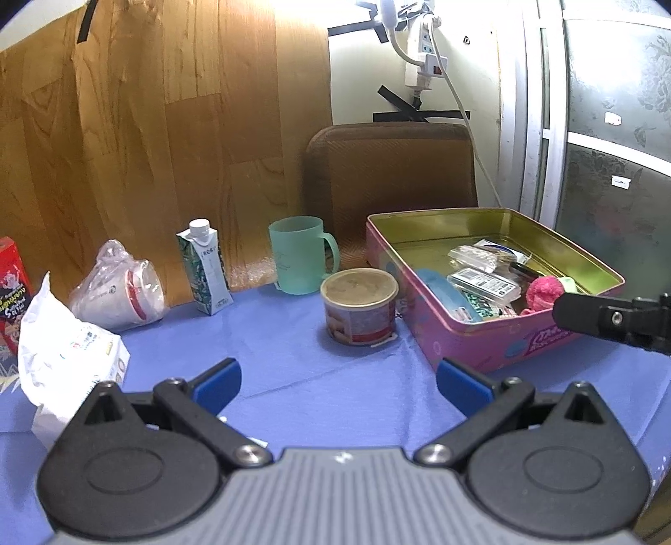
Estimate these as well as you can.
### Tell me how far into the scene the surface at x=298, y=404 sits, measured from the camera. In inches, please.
about 10.3in

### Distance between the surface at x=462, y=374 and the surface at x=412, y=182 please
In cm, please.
about 47.2cm

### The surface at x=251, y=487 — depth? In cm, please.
about 4.7cm

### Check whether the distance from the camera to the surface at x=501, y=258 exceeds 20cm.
yes

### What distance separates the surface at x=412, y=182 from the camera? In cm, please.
about 52.4cm

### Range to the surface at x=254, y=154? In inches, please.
about 17.1in

